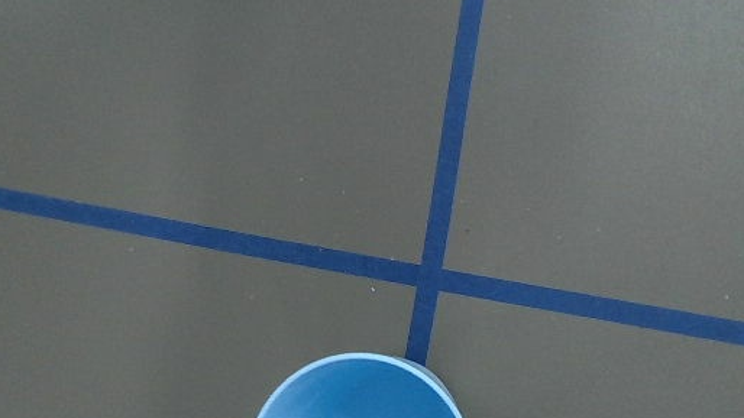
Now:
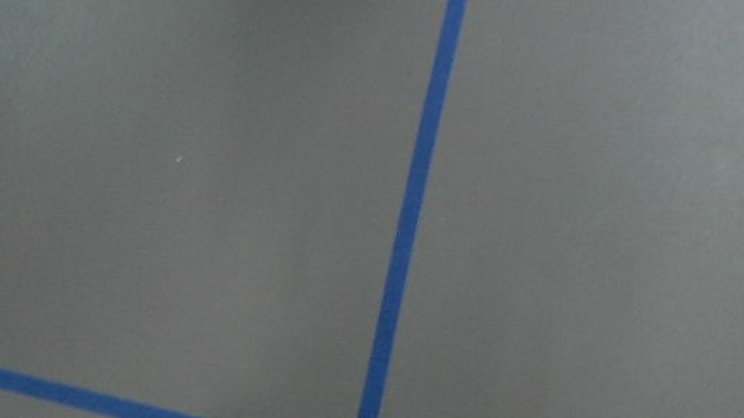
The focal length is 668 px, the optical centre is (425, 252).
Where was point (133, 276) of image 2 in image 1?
[168, 85]
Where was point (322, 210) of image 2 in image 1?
[379, 6]
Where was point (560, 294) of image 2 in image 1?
[645, 90]
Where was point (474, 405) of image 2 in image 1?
[553, 210]
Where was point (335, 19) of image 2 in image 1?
out of view
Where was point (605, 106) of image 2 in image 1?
out of view
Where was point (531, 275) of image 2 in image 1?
[614, 71]
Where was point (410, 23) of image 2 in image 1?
out of view
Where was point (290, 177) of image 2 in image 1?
out of view
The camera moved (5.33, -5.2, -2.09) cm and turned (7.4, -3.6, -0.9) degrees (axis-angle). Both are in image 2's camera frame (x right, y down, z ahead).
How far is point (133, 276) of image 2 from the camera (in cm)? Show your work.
Match in image 1: (168, 85)
Lens distortion: small
Without the rotation = (168, 85) rotated by (-7.4, 3.6, 0.9) degrees = (222, 173)
Parallax in y = 173 - 276 = -103 px
Pixels from centre = 173 - 252 = -79 px
Depth = (focal length * move down - pixels from centre * move ahead) / parallax = (668 * (-5.2) - (-79) * (-2.09)) / (-103) = (-3473.6 - 165.11) / (-103) = -3638.71 / (-103) = 35.3 cm
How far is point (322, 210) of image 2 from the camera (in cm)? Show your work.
Match in image 1: (379, 6)
Lens distortion: small
Without the rotation = (379, 6) rotated by (-7.4, 3.6, 0.9) degrees = (425, 100)
Parallax in y = 100 - 210 = -110 px
Pixels from centre = 100 - 252 = -152 px
Depth = (focal length * move down - pixels from centre * move ahead) / parallax = (668 * (-5.2) - (-152) * (-2.09)) / (-110) = (-3473.6 - 317.68) / (-110) = -3791.28 / (-110) = 34.5 cm
